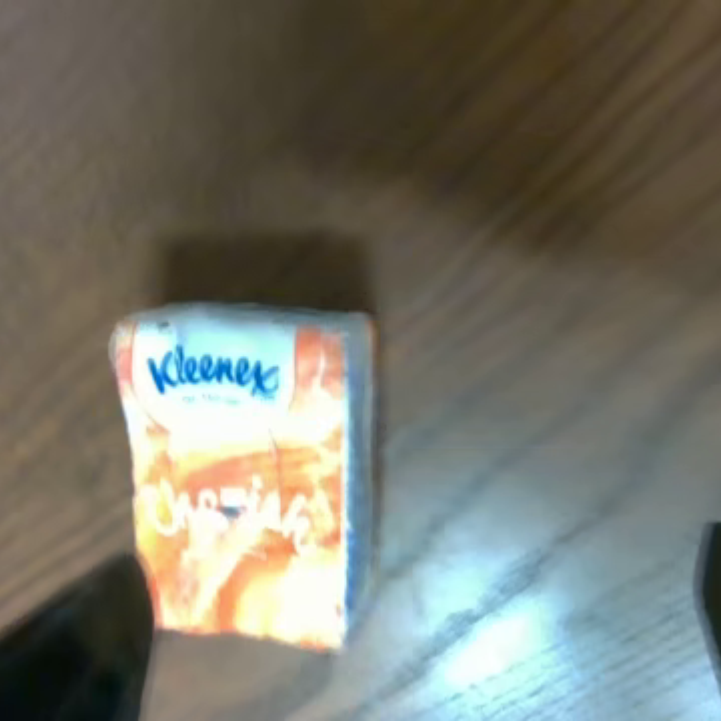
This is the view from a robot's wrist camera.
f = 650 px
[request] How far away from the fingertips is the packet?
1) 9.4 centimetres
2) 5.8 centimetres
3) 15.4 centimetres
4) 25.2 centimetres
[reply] 2
